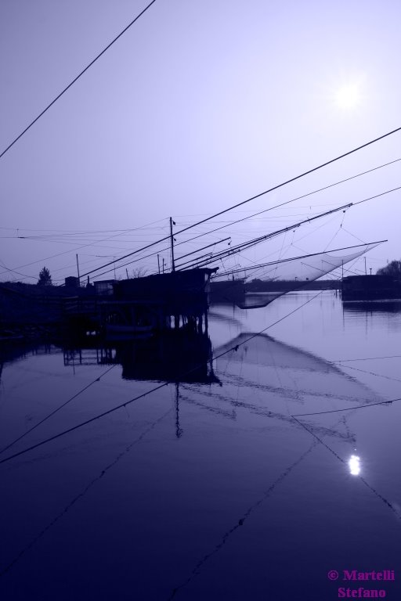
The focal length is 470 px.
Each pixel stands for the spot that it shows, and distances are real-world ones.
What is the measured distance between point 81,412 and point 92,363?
10205 millimetres

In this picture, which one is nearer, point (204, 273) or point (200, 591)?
point (200, 591)

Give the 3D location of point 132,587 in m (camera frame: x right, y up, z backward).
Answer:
(-0.84, -3.54, -5.84)

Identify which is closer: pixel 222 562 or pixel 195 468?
pixel 222 562

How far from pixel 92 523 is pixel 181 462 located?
270cm

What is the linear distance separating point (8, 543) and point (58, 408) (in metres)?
8.06

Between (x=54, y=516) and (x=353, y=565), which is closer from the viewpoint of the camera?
(x=353, y=565)

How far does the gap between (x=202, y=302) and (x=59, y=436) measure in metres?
25.6

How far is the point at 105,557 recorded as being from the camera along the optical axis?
6.46 m

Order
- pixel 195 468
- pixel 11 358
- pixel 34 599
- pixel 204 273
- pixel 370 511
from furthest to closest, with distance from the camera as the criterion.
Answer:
pixel 204 273 > pixel 11 358 > pixel 195 468 > pixel 370 511 > pixel 34 599

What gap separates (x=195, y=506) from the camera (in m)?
7.75

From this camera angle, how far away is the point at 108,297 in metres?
43.5

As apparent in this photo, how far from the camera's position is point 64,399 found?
1612 cm

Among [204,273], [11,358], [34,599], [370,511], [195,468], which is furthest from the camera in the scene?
[204,273]

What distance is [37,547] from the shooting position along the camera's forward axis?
22.2ft

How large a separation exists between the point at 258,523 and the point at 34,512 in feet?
12.1

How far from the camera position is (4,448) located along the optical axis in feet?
36.2

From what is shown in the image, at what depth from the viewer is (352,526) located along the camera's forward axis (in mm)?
6945

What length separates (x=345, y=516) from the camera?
7227 millimetres

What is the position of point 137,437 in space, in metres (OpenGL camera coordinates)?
(-1.55, -3.35, -11.62)

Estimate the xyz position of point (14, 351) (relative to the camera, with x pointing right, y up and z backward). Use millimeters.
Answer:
(-11498, -3171, -29266)

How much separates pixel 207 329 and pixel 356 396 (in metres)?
24.4

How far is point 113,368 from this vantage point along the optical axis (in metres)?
21.9
